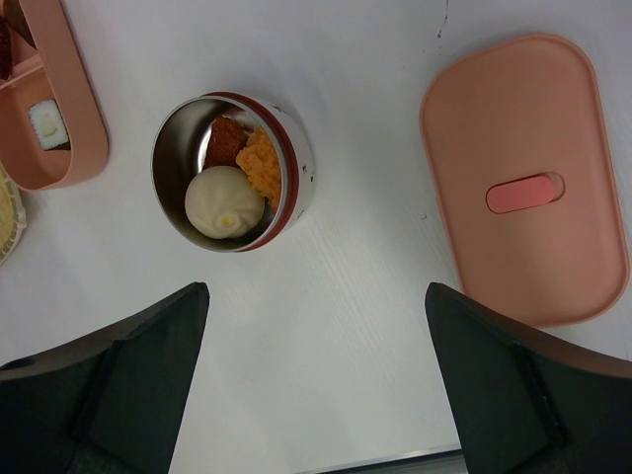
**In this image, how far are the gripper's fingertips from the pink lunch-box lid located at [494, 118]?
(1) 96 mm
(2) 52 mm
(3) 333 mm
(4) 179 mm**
(4) 179 mm

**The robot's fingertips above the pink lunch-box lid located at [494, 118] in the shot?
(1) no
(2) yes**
(1) no

